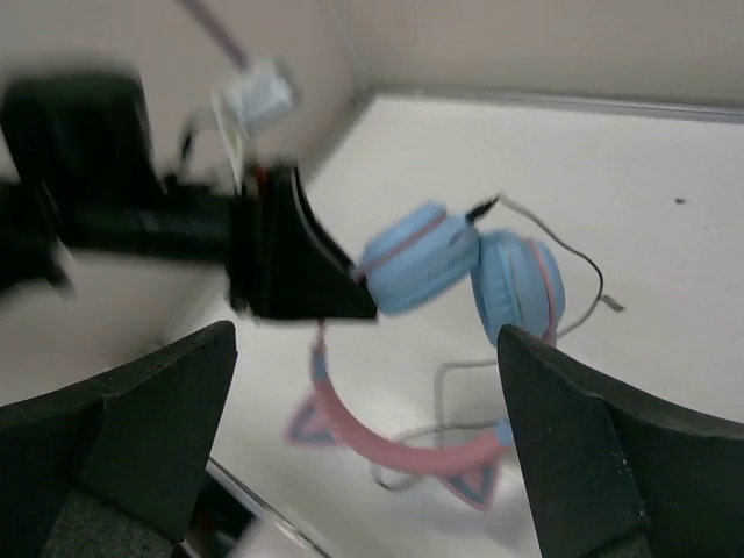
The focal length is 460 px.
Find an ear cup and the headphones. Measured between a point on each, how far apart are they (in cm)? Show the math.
Ear cup: pixel (412, 262), depth ≈ 29.2 cm
Headphones: pixel (433, 249), depth ≈ 29.0 cm
Offset across the image ≈ 1.5 cm
Depth offset = 29.2 − 29.0 = 0.2 cm
Distance = √(offset across the image² + depth offset²) = √(1.5² + 0.2²) = 1.5 cm
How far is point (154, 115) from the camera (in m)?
0.681
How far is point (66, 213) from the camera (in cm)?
26.3
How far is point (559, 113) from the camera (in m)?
0.721
